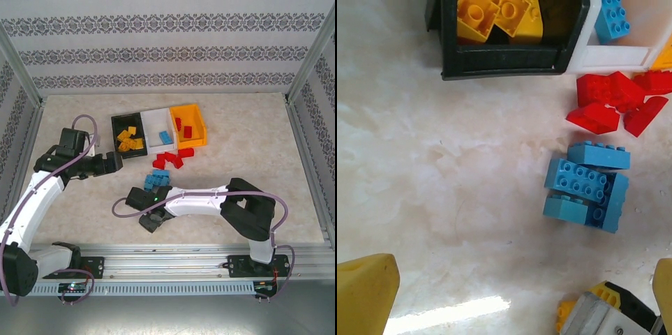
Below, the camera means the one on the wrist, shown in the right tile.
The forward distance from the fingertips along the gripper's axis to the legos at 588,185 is 18.8 cm.
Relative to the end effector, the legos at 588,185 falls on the right.
